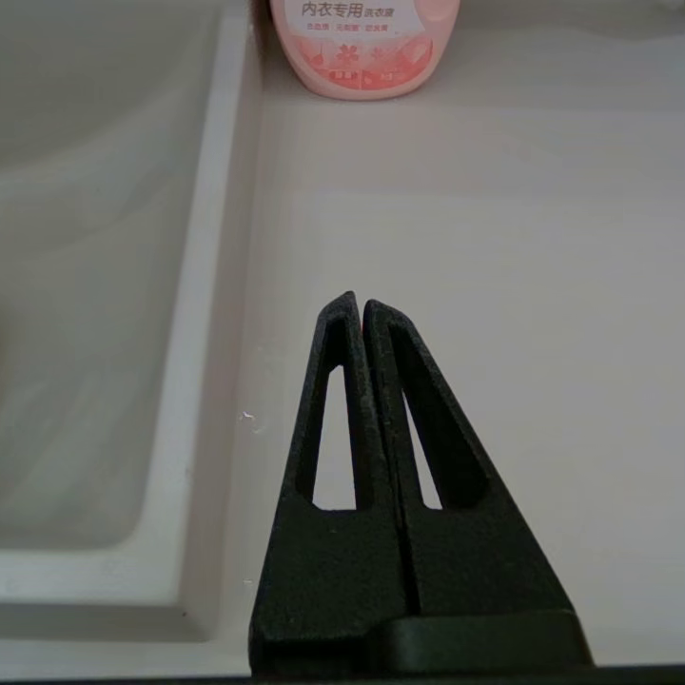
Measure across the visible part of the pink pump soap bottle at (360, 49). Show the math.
Real size ≈ 9.4 cm
Edge pixels: (284, 49), (443, 49)
Apparent size = 443 − 284 = 159 px
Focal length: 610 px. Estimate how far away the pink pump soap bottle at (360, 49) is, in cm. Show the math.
Depth = focal length × real size / apparent size = 610 × 9.4 / 159 = 36.1 cm
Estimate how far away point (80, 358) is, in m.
0.329
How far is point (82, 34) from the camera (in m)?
0.363
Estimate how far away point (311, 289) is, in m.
0.314
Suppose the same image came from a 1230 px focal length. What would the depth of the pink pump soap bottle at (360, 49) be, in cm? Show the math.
Depth = focal length × real size / apparent size = 1230 × 9.4 / 159 = 72.7 cm
